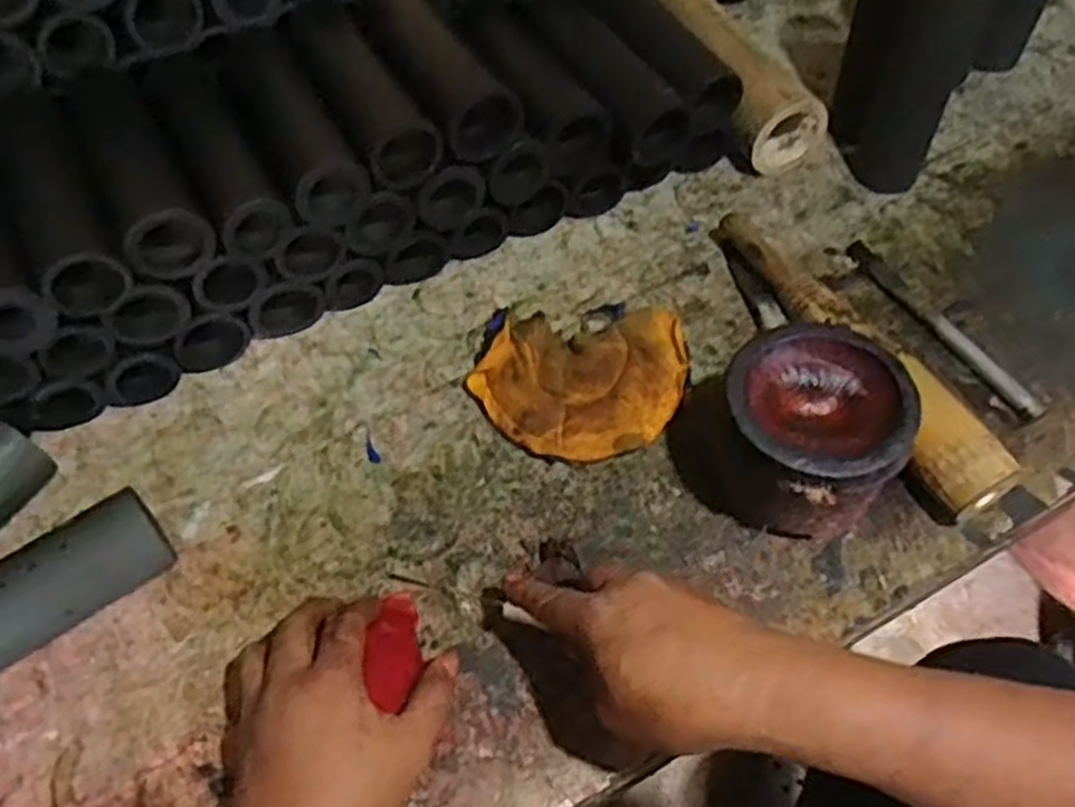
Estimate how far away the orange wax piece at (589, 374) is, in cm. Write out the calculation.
Edges: (462, 384), (689, 384)
Physical size ≈ 16.1 cm
Size in the image = 689 − 462 = 227 px
Focal length ≈ 850 px
Distance from the camera = focal length × physical size ÷ size in the image = 850 × 16.1 ÷ 227 = 60.3 cm
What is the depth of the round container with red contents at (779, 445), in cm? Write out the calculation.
Edges: (865, 338), (717, 511)
Physical size ≈ 14.1 cm
Size in the image = √((865 − 717)² + (511 − 338)²) = 228 px
Distance from the camera = focal length × physical size ÷ size in the image = 850 × 14.1 ÷ 228 = 52.6 cm
